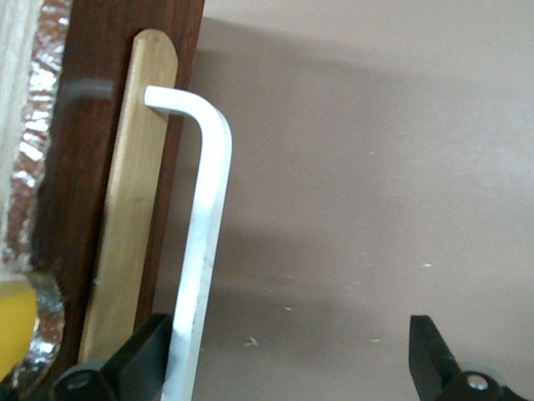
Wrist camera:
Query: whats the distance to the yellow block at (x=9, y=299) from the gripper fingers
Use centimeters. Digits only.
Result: 10.4
